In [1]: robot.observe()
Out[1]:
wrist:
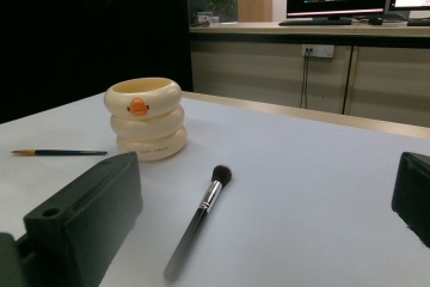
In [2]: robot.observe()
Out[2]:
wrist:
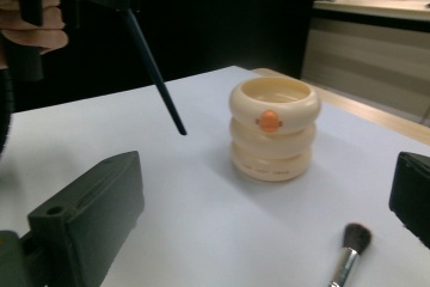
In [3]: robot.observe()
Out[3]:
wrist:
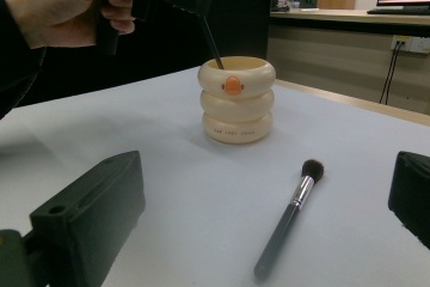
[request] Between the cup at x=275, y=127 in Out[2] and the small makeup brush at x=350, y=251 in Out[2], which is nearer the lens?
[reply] small makeup brush
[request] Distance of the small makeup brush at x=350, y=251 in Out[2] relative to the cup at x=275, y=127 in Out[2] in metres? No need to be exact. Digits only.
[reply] 0.13
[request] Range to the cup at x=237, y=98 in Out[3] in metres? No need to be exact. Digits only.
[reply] 0.32
